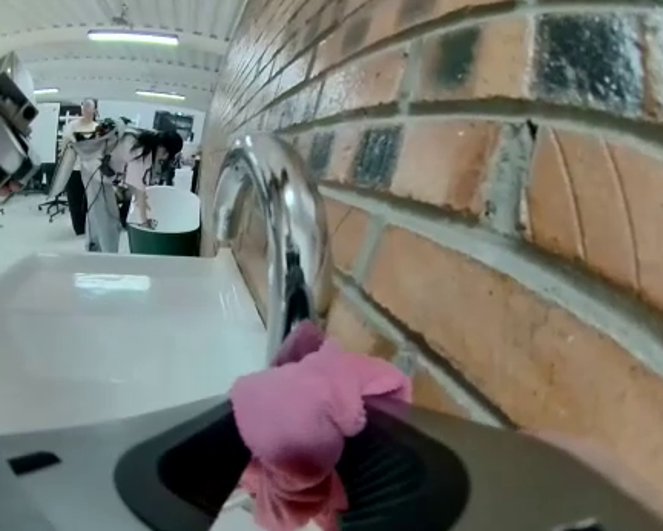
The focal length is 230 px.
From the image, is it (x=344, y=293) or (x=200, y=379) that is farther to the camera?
(x=200, y=379)

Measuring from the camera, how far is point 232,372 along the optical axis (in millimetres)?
276

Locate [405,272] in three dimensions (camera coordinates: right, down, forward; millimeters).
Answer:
(43, 4, 133)

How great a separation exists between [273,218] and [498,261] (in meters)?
0.095

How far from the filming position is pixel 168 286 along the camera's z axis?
0.402m

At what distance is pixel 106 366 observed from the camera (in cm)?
21.0

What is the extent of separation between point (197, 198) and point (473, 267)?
255.7 centimetres

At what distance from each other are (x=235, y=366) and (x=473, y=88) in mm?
357

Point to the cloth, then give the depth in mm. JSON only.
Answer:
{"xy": [303, 415], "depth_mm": 78}

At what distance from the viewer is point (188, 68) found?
2.977 metres

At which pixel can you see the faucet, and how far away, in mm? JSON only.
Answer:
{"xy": [270, 214], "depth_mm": 79}

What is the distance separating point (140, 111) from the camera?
10.302ft

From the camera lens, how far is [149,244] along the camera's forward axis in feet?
4.317

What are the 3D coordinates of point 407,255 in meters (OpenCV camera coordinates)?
(0.044, -0.006, 0.133)

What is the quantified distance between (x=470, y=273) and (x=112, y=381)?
38.6cm

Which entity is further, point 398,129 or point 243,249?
point 243,249

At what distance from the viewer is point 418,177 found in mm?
128

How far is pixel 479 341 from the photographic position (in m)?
0.096

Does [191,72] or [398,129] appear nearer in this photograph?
[398,129]
